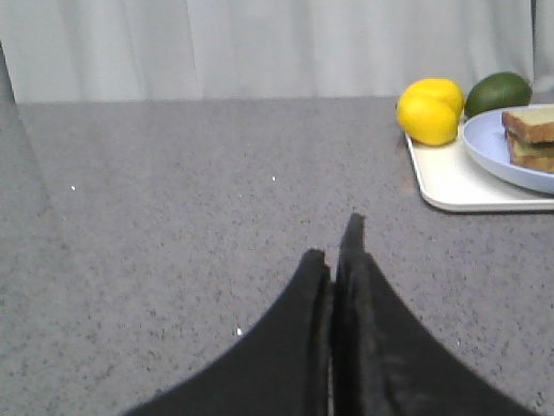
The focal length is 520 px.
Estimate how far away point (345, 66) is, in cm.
82.0
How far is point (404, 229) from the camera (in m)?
0.48
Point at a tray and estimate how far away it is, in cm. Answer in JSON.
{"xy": [455, 183], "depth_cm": 56.5}
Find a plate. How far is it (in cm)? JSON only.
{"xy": [483, 132], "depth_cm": 62.5}
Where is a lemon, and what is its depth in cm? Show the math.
Position in the image: (429, 121)
Edge pixels: (396, 117), (457, 124)
Apparent span = sqrt((457 - 396)^2 + (124 - 117)^2) = 61 px
Real span: about 7.3 cm
Distance = focal length * real span / apparent span = 520 * 7.3 / 61 = 62.2 cm
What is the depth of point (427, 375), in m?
0.07
